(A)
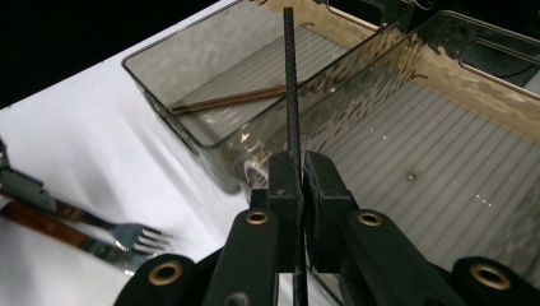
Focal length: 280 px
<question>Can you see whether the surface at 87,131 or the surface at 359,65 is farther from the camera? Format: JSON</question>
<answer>{"value": "surface at 87,131"}</answer>
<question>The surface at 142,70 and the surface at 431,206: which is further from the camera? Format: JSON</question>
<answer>{"value": "surface at 142,70"}</answer>
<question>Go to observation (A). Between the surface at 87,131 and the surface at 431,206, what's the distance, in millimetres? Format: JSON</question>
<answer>{"value_mm": 368}</answer>
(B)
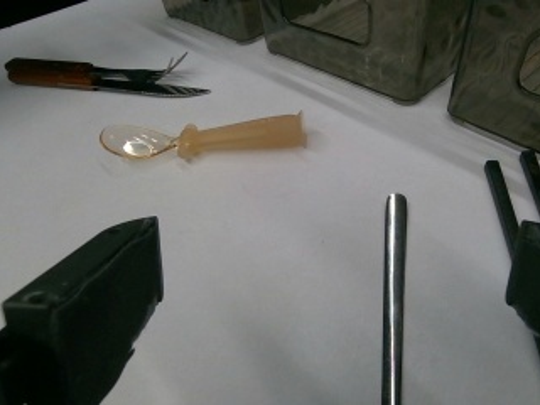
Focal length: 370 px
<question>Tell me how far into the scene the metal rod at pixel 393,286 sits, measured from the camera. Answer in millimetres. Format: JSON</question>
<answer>{"value_mm": 149}</answer>
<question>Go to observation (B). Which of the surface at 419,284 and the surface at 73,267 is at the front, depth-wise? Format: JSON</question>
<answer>{"value": "surface at 73,267"}</answer>
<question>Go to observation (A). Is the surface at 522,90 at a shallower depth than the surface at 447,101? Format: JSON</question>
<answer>{"value": true}</answer>
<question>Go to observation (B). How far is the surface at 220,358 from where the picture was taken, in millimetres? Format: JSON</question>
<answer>{"value_mm": 144}</answer>
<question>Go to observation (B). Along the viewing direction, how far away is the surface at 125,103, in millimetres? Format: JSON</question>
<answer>{"value_mm": 298}</answer>
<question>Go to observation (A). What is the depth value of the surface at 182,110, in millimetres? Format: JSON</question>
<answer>{"value_mm": 318}</answer>
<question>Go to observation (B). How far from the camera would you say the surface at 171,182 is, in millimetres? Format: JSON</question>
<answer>{"value_mm": 222}</answer>
